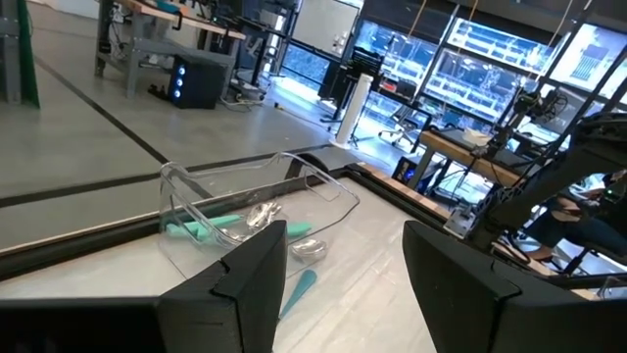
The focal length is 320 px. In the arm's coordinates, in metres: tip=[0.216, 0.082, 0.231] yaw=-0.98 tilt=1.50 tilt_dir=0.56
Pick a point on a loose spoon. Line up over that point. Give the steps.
Loose spoon: pixel (299, 282)
Spot straight below the gripper: below the image
Error right in the image ≈ 0.057 m
Error up in the image ≈ 0.252 m
Image right, in the arm's axes = (cos(yaw), sin(yaw)) = (cos(-0.98), sin(-0.98)) = (0.557, -0.830)
Image up, in the arm's axes = (-sin(yaw), cos(yaw)) = (0.830, 0.557)
Move = error right × image right + error up × image up = 0.057 × (0.557, -0.830) + 0.252 × (0.830, 0.557) = (0.241, 0.093) m
Target = tip + move = (0.216, 0.082) + (0.241, 0.093) = (0.457, 0.175) m
Length of the move = √(0.241² + 0.093²) = 0.258 m
Lined up before moving (within 0.02 m)? 0.258 ≥ 0.02, so no
